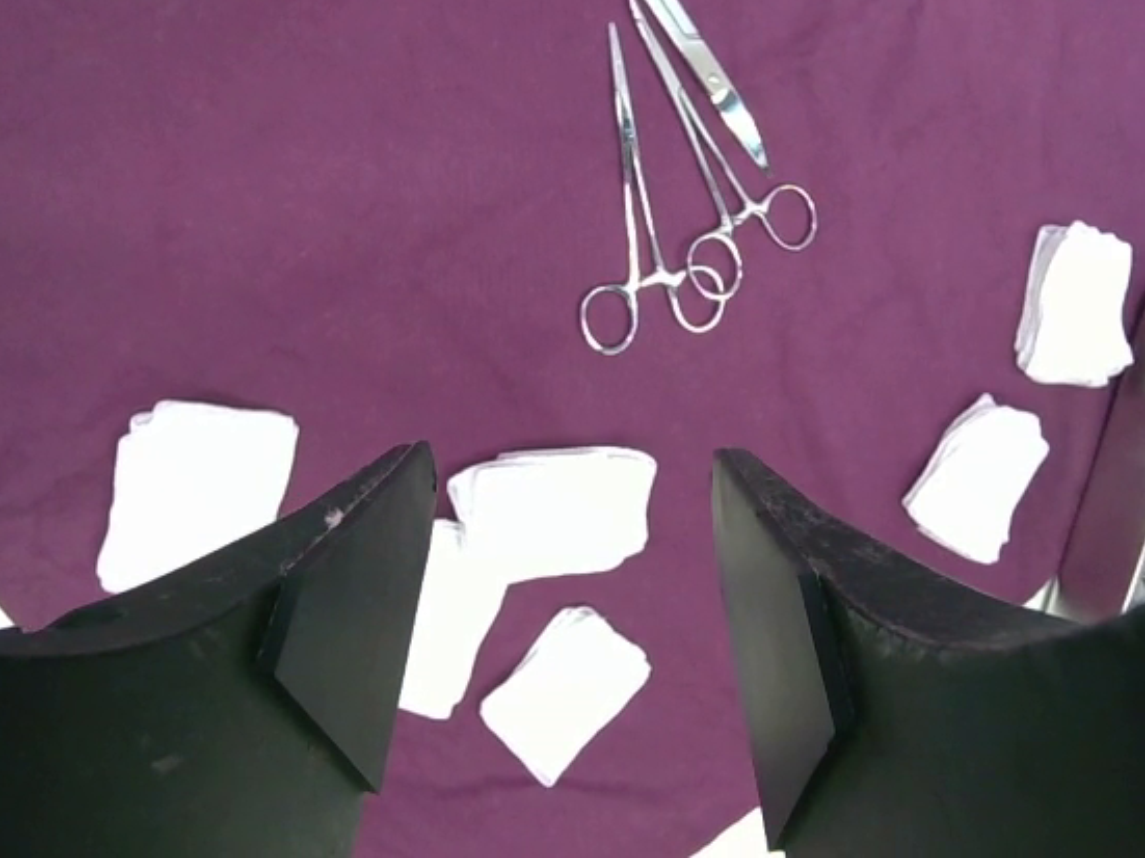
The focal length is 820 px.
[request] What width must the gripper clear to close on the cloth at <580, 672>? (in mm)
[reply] roughly 67 mm
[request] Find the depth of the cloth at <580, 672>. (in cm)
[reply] roughly 35.5 cm
